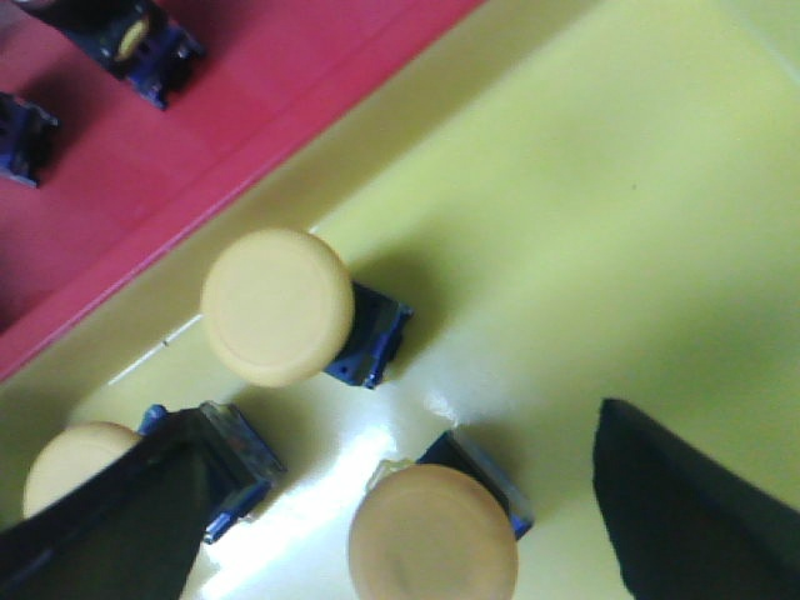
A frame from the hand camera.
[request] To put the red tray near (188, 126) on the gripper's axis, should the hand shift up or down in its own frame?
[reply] It's up.
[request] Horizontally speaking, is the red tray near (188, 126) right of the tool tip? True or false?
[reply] false
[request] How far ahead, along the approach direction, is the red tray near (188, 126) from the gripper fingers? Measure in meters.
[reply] 0.154 meters in the pointing direction.
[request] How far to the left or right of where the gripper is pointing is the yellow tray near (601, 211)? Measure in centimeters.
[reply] Probably 6.7 centimeters to the right.
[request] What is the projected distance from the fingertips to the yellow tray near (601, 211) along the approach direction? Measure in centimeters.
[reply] 10.3 centimeters in the pointing direction.
